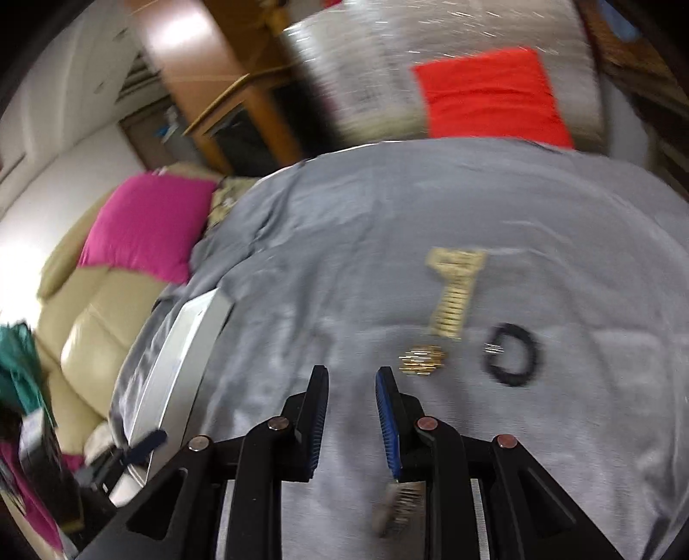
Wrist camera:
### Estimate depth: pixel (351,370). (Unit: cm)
About 26.3 centimeters

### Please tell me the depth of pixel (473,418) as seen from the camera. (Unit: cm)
About 17.5 centimeters

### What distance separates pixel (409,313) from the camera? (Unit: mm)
About 276 millimeters

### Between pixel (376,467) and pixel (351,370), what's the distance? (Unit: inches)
About 4.1 inches

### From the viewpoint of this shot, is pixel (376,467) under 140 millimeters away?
No

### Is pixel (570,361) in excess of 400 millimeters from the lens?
No

